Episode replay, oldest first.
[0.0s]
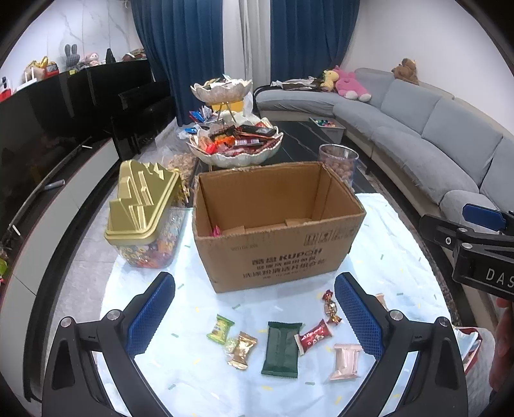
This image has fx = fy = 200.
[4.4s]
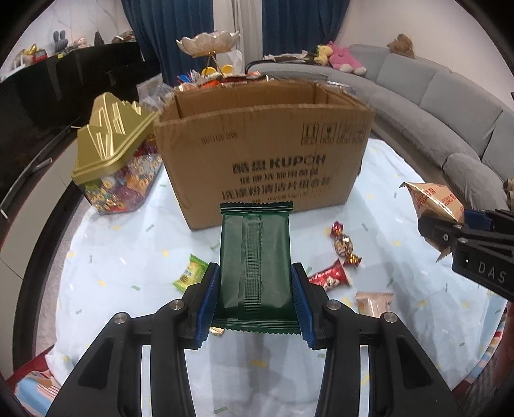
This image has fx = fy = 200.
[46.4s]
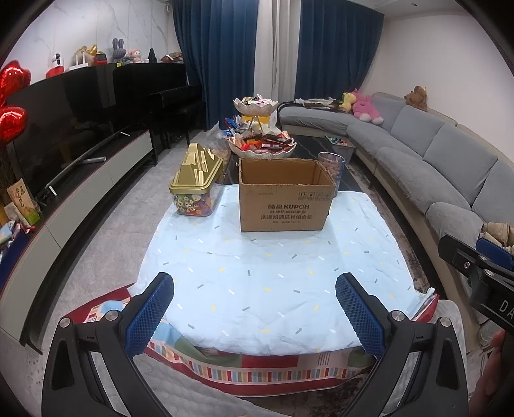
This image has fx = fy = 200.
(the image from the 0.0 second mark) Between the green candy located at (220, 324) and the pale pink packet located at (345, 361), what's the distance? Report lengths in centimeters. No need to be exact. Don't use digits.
Twenty centimetres
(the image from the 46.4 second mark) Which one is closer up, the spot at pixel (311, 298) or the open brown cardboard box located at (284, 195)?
The spot at pixel (311, 298)
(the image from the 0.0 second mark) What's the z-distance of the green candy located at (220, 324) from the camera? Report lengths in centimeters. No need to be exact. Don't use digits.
Twenty-seven centimetres
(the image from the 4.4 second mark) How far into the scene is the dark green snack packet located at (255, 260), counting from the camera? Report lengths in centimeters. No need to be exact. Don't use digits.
Twelve centimetres
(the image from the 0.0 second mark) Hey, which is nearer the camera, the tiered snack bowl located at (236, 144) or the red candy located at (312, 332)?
The red candy
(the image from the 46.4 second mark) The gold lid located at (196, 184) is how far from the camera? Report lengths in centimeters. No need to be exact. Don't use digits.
Fifty-two centimetres
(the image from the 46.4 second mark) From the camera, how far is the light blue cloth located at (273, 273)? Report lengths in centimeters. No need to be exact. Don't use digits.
Forty-four centimetres
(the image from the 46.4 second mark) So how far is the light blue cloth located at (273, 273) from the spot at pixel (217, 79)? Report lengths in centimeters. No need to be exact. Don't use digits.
Two hundred eighty-one centimetres
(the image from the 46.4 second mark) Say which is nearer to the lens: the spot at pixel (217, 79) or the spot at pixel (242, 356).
The spot at pixel (242, 356)
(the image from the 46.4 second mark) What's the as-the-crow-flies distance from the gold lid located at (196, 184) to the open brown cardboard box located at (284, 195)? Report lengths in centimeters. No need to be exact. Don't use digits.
Twenty-four centimetres
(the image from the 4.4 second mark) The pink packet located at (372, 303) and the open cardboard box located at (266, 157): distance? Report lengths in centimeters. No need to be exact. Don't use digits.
Eighteen centimetres
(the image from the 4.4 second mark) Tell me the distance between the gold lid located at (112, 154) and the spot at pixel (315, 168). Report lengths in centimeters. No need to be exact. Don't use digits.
Twenty-eight centimetres
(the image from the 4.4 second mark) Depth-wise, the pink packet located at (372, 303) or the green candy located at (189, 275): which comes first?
The pink packet
